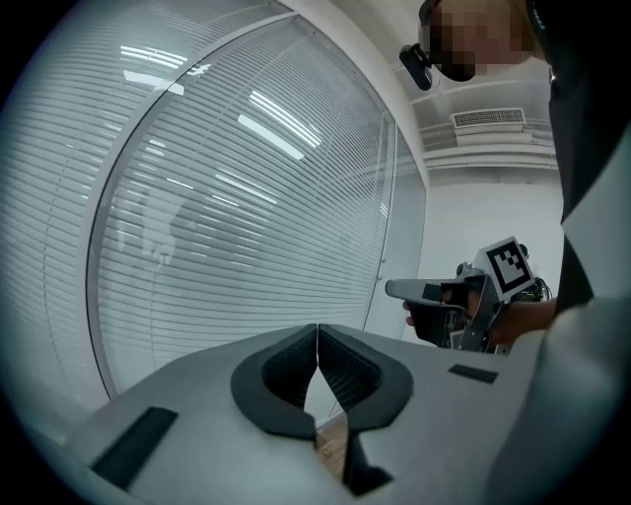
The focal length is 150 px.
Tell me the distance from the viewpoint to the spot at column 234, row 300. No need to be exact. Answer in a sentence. Judging by eye, the spot at column 234, row 300 is 38 cm from the camera.
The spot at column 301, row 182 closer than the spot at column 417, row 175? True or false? true
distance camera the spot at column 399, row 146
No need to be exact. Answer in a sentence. The range from the camera to the spot at column 399, row 146 is 111 cm.
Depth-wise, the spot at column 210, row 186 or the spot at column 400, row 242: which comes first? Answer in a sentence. Comparing the spot at column 210, row 186 with the spot at column 400, row 242, the nearer to the camera is the spot at column 210, row 186.
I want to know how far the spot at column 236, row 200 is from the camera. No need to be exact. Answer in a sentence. Judging by eye, the spot at column 236, row 200 is 36 cm from the camera.
